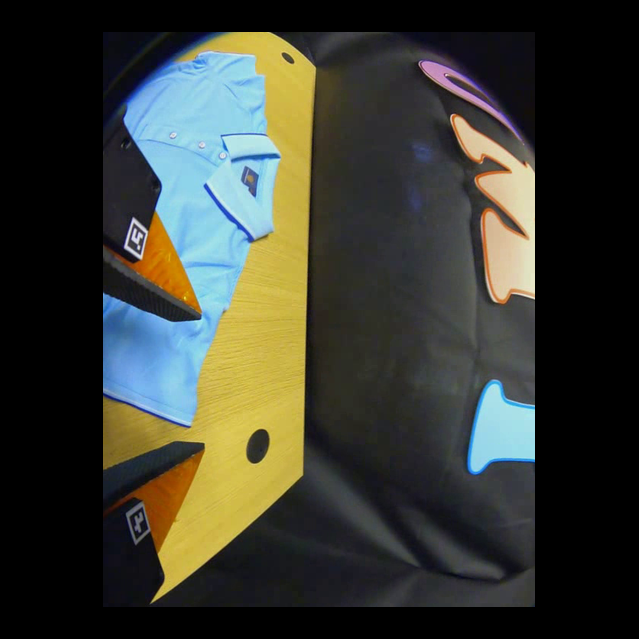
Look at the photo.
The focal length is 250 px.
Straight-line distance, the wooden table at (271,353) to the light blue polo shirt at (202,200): 23.0 centimetres.
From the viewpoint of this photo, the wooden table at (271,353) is 33.8 centimetres away.
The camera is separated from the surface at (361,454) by 39.9 centimetres.
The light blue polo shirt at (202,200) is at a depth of 21.3 centimetres.
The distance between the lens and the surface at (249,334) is 29.9 centimetres.
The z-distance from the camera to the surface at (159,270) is 9.1 centimetres.
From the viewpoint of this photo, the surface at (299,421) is 40.7 centimetres away.
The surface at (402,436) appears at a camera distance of 35.4 centimetres.
